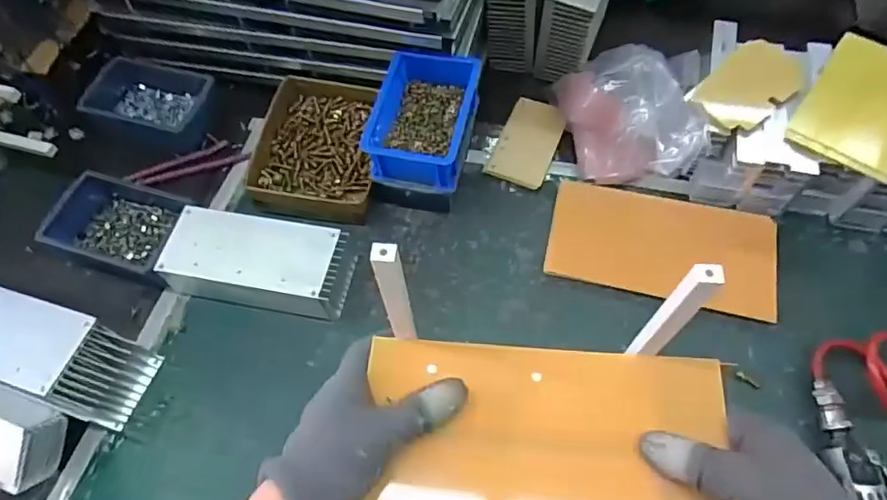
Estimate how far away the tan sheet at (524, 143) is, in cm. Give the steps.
Edges: (543, 102), (510, 182)
Physical size ≈ 10.4 cm
Apparent size = sqrt((543 - 510)^2 + (182 - 102)^2) = 87 px
Focal length ≈ 550 px
Distance from the camera = focal length * physical size / apparent size = 550 * 10.4 / 87 = 65.7 cm
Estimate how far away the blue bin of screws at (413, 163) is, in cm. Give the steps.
Edges: (436, 55), (402, 189)
Physical size ≈ 14.9 cm
Apparent size = sqrt((436 - 402)^2 + (189 - 55)^2) = 138 px
Distance from the camera = focal length * physical size / apparent size = 550 * 14.9 / 138 = 59.4 cm
